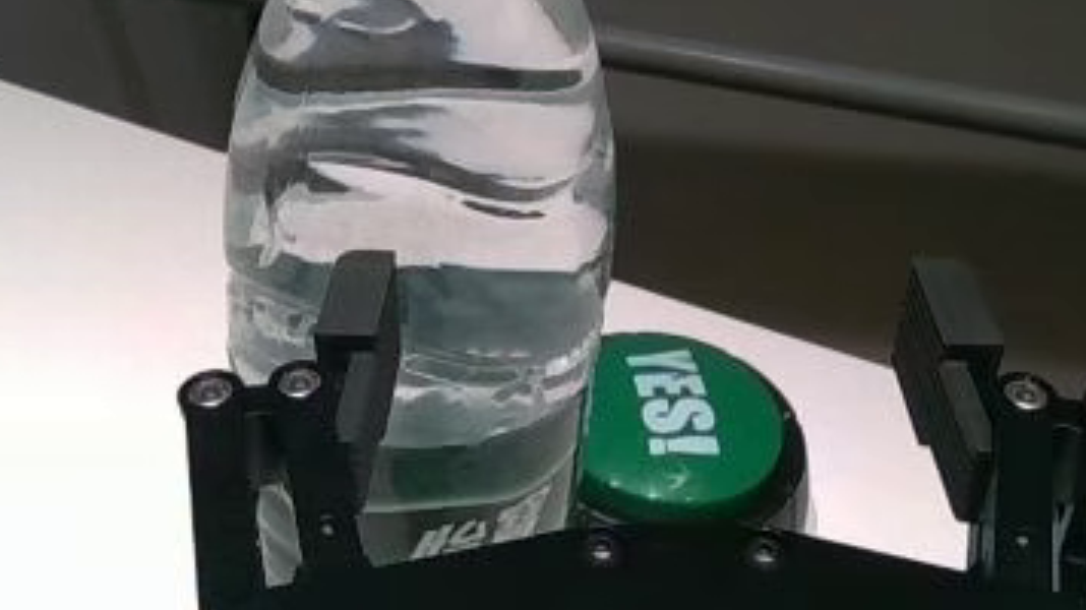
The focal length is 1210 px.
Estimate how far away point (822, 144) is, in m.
0.869
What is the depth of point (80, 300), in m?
0.371
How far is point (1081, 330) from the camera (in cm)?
90.1
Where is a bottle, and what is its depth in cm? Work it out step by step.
Location: (419, 114)
Edge pixels: (236, 117), (608, 117)
Span in the image = 608 - 236 = 372 px
Actual span ~ 5.1 cm
Depth = focal length * actual span / span in the image = 1210 * 5.1 / 372 = 16.6 cm
